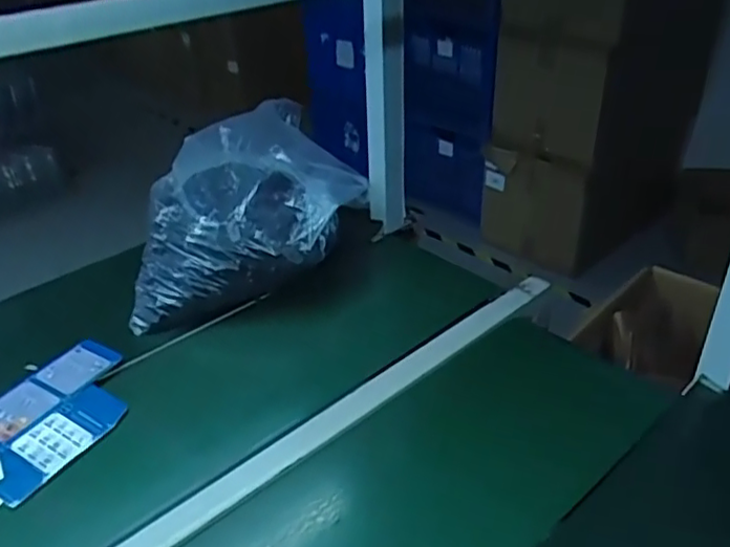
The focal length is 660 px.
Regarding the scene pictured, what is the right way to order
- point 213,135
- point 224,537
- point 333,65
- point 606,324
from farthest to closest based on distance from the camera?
point 333,65, point 606,324, point 213,135, point 224,537

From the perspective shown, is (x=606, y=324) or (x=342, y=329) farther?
(x=606, y=324)

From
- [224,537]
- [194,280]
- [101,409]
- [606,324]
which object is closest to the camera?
[224,537]

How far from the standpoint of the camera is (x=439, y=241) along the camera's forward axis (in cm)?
229.6

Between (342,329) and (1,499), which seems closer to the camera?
(1,499)

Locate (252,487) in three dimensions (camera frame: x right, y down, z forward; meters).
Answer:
(-0.123, 0.234, 0.720)

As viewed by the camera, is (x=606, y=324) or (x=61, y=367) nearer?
(x=61, y=367)

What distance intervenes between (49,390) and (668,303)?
3.763 ft

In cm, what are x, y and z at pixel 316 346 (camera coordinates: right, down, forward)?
(-7.7, 11.5, 103.7)

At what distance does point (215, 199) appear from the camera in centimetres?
93.6

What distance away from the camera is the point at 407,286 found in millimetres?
1078

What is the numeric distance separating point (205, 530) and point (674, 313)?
3.479ft

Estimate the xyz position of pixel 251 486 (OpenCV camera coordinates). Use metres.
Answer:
(-0.124, 0.233, 0.721)

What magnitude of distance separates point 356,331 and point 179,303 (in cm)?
29.6

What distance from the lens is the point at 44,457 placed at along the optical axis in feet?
2.417

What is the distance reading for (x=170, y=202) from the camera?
947 mm

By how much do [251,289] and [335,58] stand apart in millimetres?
1726

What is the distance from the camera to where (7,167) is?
2.400 meters

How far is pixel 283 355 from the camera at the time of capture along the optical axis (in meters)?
1.006

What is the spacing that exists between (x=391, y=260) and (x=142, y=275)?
15.26 inches

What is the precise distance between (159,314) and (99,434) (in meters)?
0.195

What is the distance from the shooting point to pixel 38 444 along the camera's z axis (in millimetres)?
748

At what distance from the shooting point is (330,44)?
239.5 cm
